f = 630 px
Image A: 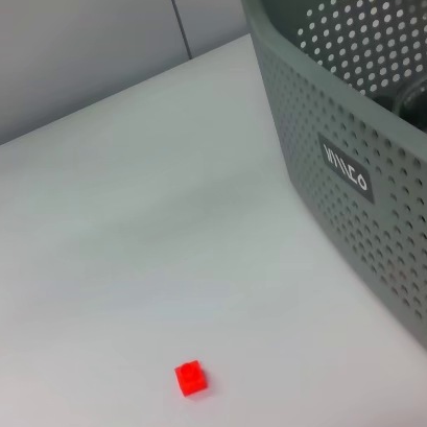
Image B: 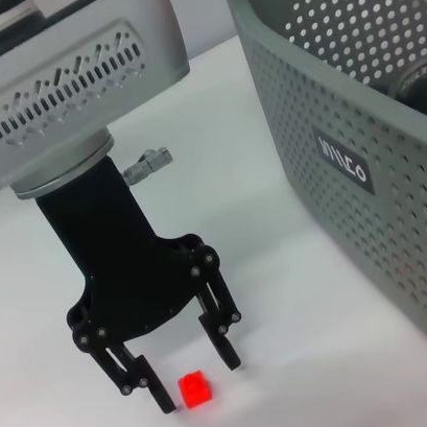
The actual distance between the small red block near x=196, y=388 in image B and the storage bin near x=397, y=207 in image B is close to 0.157m.
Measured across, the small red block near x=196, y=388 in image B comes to 0.018m.
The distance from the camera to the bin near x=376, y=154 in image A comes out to 0.299m.
